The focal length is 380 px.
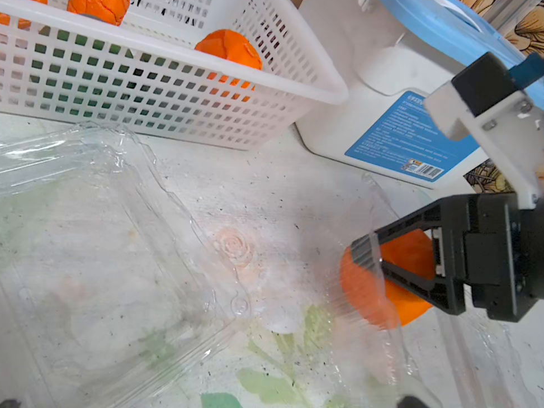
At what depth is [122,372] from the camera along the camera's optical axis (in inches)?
7.93

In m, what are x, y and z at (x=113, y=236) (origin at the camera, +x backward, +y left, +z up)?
(-0.248, 0.112, -0.021)

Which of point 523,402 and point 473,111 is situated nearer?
point 473,111

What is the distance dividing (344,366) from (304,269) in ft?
0.26

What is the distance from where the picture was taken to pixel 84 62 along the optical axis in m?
0.24

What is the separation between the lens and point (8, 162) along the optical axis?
23.2 centimetres

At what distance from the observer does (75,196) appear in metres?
0.25

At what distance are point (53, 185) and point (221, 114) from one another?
149 millimetres

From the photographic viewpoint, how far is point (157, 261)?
0.844 feet

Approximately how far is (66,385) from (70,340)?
23 millimetres

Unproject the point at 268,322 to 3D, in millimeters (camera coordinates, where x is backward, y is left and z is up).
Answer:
(-283, 6, -83)

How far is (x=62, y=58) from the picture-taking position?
22.9cm

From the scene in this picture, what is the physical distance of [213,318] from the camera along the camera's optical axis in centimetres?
25.9

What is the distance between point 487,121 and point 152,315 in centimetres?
24.3

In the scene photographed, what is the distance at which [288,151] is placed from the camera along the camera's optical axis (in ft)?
1.49

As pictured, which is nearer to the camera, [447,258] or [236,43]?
[447,258]

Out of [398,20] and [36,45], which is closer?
[36,45]
